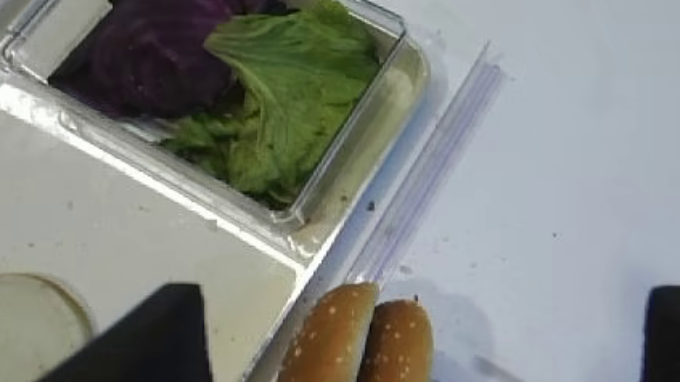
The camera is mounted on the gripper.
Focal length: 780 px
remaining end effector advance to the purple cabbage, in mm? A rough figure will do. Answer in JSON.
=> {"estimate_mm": 329}
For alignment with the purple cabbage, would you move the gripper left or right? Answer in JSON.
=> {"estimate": "left"}
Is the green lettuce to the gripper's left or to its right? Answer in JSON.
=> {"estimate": "left"}
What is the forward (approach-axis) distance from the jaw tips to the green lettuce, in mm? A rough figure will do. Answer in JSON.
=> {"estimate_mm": 343}
